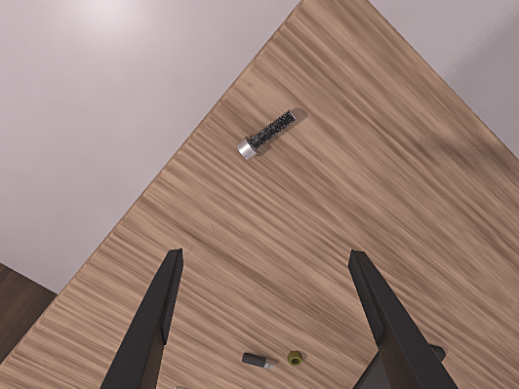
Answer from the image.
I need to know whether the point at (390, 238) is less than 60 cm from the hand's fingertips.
Yes
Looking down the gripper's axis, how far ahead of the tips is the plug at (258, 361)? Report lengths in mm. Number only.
157
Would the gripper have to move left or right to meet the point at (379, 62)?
right
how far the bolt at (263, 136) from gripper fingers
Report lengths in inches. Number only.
6.7
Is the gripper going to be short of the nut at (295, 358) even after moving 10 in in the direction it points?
No
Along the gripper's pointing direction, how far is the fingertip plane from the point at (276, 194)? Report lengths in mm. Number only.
180
